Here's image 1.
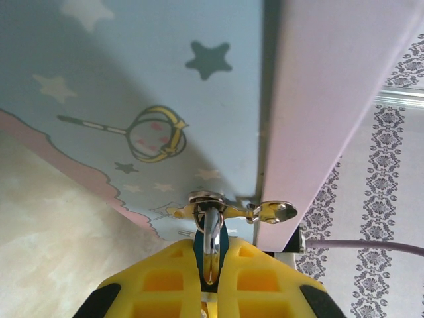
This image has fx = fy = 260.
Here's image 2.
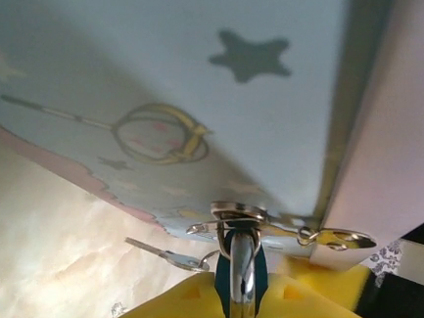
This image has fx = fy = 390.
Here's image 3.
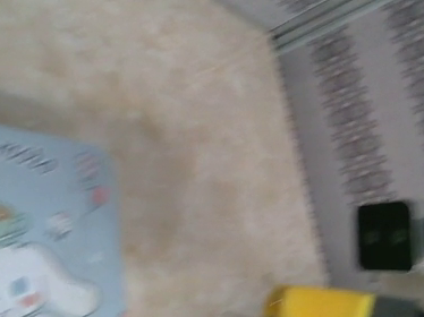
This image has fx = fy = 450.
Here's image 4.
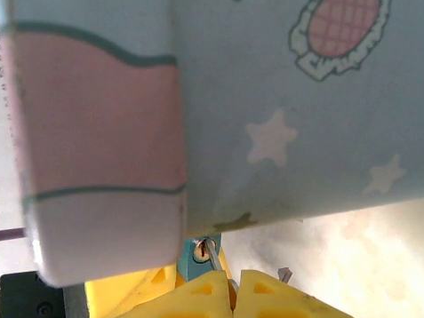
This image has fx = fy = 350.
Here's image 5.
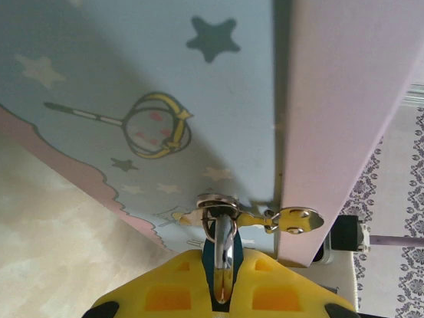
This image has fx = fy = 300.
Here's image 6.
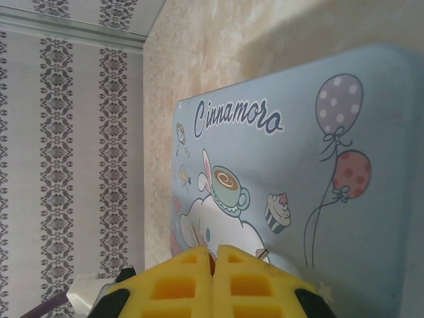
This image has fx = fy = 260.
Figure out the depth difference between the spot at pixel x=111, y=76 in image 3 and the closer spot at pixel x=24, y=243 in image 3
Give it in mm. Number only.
203
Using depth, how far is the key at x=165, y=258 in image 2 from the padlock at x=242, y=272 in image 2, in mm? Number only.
137
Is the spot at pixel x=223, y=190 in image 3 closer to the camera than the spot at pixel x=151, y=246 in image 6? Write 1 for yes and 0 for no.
1
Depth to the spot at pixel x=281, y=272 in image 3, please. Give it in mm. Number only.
564
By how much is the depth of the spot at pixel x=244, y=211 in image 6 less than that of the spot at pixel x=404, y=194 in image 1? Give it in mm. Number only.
515
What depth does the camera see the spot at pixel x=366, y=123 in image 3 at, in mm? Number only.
740
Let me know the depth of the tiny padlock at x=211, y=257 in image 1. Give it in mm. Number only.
73
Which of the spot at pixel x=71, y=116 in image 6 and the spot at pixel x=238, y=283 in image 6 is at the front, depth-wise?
spot at pixel x=238, y=283 in image 6
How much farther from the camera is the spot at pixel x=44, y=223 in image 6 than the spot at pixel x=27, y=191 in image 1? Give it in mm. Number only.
527
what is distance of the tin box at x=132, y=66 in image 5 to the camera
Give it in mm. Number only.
48
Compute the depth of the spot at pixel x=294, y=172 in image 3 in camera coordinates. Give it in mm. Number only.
688
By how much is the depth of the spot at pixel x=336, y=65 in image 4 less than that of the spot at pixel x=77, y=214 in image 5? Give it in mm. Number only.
77
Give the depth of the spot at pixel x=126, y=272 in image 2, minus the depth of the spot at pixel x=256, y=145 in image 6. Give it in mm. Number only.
67
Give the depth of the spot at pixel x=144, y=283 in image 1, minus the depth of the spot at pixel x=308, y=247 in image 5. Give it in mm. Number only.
-45
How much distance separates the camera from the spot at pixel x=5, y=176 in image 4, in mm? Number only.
669
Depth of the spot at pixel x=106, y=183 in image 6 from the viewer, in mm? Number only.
687
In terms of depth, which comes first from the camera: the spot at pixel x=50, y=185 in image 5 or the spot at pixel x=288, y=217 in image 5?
spot at pixel x=288, y=217 in image 5
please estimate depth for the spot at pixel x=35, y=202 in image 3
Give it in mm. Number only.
229
